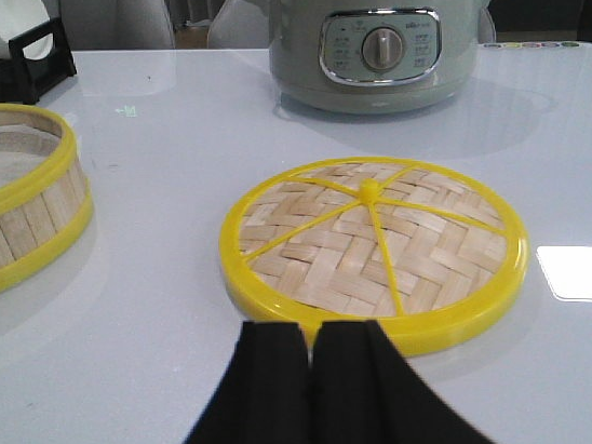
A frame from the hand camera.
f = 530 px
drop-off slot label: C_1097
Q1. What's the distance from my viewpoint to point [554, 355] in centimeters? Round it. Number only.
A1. 31

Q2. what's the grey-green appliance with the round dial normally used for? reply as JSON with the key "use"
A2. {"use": "cooking food"}

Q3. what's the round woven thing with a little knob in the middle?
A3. a steamer lid

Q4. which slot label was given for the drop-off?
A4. C_1097

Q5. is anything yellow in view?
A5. Yes, there is

